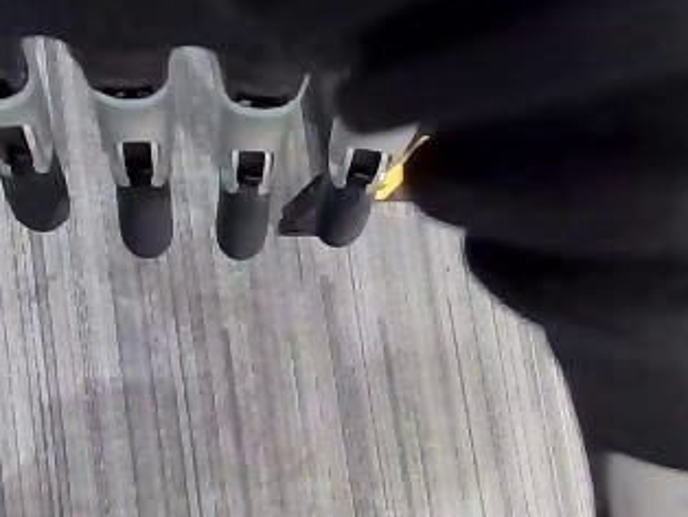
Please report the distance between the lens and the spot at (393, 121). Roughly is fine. 0.08 meters or so.
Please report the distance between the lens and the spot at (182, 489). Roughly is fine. 0.57 meters or so.
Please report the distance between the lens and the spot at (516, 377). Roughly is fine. 0.78 meters or so.
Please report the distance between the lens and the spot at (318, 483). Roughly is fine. 0.63 meters or so.
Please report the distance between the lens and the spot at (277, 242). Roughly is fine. 0.67 meters or so.
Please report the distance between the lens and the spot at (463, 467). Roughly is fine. 0.71 meters or so.
